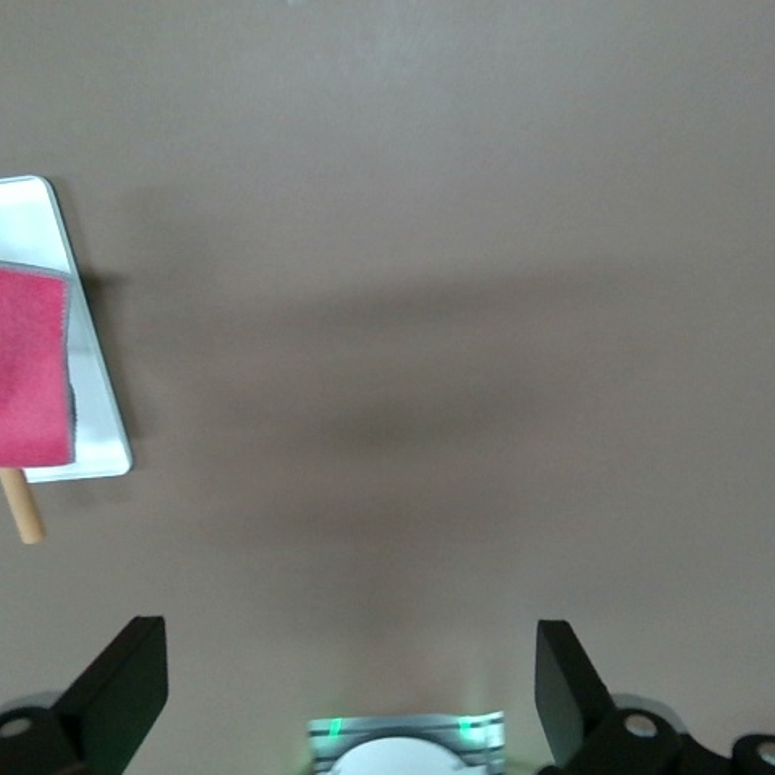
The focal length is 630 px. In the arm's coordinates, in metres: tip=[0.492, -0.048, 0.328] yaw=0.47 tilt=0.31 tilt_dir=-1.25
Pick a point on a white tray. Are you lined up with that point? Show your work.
White tray: at (7, 218)
Going straight down, the gripper lands at: (399, 304)
Offset right in the image ≈ -0.287 m
Offset up in the image ≈ 0.071 m
Image right, in the arm's axes = (cos(yaw), sin(yaw)) = (cos(0.47), sin(0.47)) = (0.892, 0.453)
Image up, in the arm's axes = (-sin(yaw), cos(yaw)) = (-0.453, 0.892)
Move = offset right × image right + offset up × image up = -0.287 × (0.892, 0.453) + 0.071 × (-0.453, 0.892) = (-0.288, -0.067) m
Goal = tip + move = (0.492, -0.048) + (-0.288, -0.067) = (0.204, -0.115) m
Length of the move = √((-0.288)² + (-0.067)²) = 0.296 m
Lined up (within 0.02 m)? 0.296 ≥ 0.02, so no
